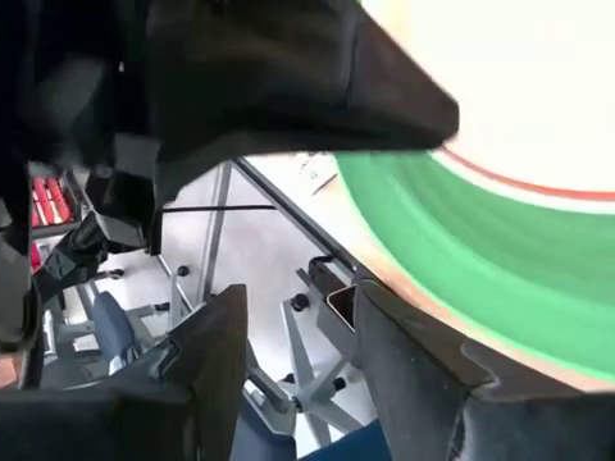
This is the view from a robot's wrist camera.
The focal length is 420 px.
What's the z-distance of the spot at pixel x=37, y=26 from the camera, in cm? Tell me briefly.
Approximately 7.4 centimeters.

Between the spot at pixel x=346, y=229 and the spot at pixel x=604, y=26, how far is it, in cm? Tell me briefly.
Best guess: 18.5 centimeters.

distance the spot at pixel x=522, y=209 and the spot at pixel x=418, y=76
Give it in cm. Tell me briefly.
Roughly 14.2 centimeters.

What's the camera depth reading for the spot at pixel x=522, y=209, in cm? Tell me briefly.
Estimated at 21.9 centimeters.

